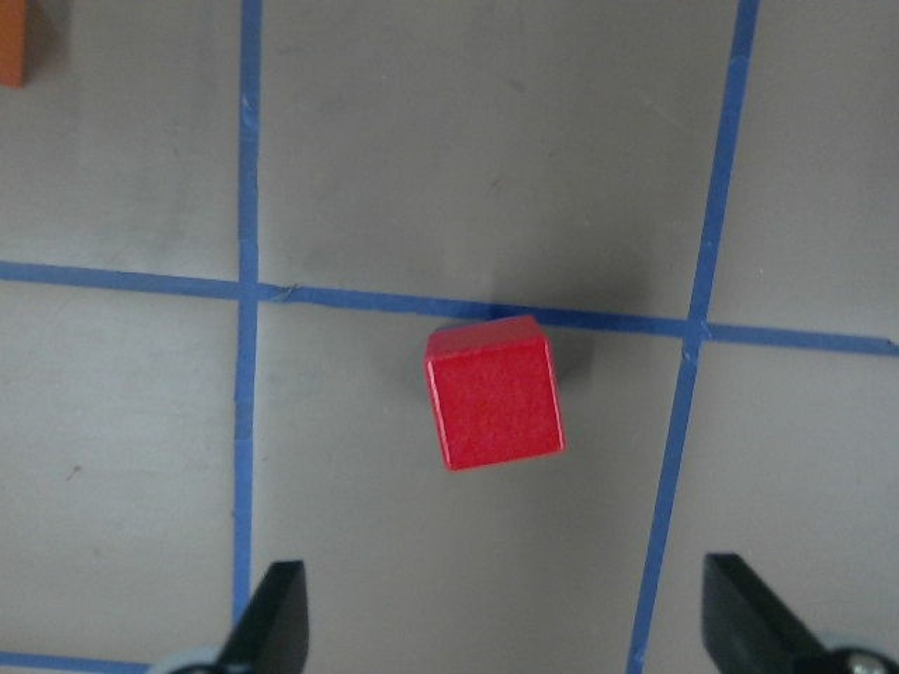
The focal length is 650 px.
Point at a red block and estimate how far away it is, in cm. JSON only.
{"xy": [488, 371], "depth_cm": 26.2}
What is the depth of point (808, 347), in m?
0.352
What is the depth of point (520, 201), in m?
0.335
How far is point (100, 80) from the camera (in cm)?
32.0
